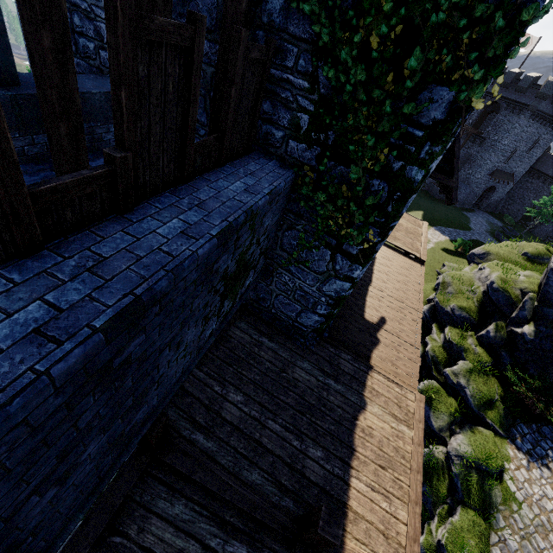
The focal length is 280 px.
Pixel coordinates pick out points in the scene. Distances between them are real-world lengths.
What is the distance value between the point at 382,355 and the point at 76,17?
35.4ft

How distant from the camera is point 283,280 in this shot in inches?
269

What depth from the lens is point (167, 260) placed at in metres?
2.53

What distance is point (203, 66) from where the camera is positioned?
5.12 metres

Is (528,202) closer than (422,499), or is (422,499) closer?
(422,499)

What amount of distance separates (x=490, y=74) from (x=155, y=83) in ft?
13.4

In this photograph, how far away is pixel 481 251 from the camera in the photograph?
66.8 feet

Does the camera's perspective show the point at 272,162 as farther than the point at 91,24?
No

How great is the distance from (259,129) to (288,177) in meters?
1.19

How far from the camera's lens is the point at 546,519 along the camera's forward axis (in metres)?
9.62

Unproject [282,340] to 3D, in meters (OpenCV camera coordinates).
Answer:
(0.15, 1.66, 7.25)

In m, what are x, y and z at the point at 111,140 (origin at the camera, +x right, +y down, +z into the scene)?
(-3.55, -2.93, 5.96)

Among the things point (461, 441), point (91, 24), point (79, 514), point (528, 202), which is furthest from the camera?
point (528, 202)

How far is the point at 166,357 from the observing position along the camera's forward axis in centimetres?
327

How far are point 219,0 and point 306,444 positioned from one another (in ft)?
26.4

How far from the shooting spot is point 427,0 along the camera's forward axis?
11.2ft

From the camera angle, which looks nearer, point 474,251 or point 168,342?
point 168,342

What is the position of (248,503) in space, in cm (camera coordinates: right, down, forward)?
(-46, 375, 457)

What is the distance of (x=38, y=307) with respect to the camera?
186 cm

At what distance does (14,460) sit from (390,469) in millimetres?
6260

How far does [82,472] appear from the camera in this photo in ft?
8.52

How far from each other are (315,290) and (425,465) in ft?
31.5

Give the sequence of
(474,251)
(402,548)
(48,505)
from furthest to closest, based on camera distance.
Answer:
1. (474,251)
2. (402,548)
3. (48,505)
